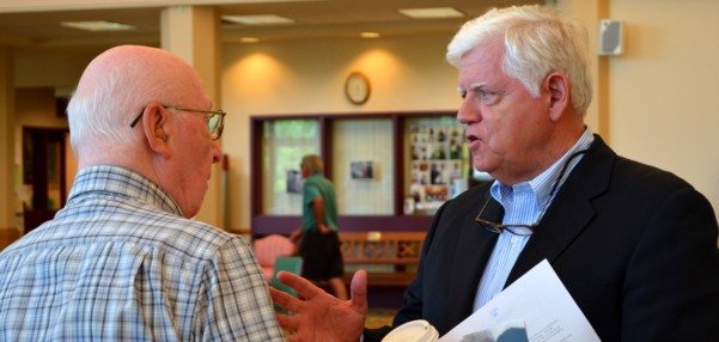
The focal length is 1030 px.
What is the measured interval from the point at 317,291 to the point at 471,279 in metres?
0.35

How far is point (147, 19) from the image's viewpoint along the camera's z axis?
870 cm

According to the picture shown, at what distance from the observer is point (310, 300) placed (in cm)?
235

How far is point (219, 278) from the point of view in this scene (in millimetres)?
1618

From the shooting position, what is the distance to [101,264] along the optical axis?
5.41 ft

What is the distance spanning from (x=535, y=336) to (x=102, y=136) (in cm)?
92

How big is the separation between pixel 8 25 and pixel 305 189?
11.2ft

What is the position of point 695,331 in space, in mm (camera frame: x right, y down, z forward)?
(636, 304, 1939)

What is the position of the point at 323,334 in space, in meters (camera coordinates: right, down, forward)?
(-0.08, 0.38, 2.36)

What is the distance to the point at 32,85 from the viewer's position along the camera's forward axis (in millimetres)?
14289

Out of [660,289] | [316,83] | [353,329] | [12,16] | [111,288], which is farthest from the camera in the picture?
[316,83]

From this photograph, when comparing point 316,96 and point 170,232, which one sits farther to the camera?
point 316,96

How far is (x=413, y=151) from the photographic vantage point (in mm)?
13328

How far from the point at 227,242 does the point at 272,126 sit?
1233cm

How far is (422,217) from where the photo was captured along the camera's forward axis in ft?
42.4

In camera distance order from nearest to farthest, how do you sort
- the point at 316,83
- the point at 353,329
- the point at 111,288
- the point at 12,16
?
the point at 111,288 → the point at 353,329 → the point at 12,16 → the point at 316,83

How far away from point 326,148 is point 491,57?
1126 centimetres

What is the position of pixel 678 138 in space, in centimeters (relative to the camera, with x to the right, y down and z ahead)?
(223, -23, 716)

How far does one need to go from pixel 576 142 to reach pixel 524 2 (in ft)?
19.3

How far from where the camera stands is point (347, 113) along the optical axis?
13297 mm

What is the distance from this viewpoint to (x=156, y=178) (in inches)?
69.5

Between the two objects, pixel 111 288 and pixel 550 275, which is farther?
pixel 550 275

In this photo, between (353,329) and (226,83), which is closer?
(353,329)
